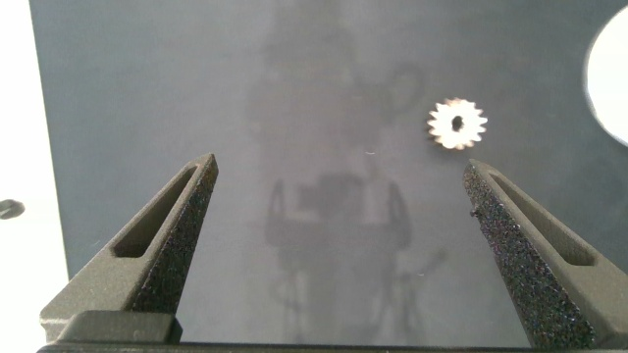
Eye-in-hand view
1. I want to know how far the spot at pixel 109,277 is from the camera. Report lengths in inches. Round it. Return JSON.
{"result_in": 3}
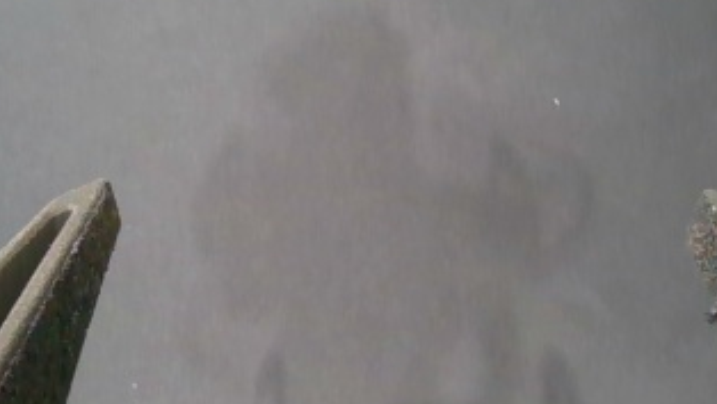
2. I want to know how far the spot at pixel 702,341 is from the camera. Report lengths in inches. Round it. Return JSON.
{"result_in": 11}
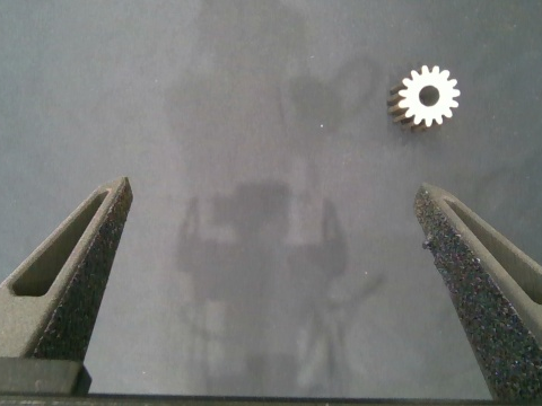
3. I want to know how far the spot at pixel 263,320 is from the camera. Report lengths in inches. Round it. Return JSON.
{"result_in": 12}
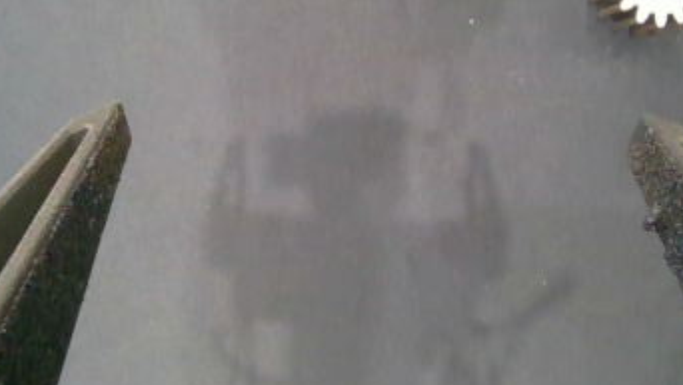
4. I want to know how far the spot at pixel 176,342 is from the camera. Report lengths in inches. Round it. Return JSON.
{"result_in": 12}
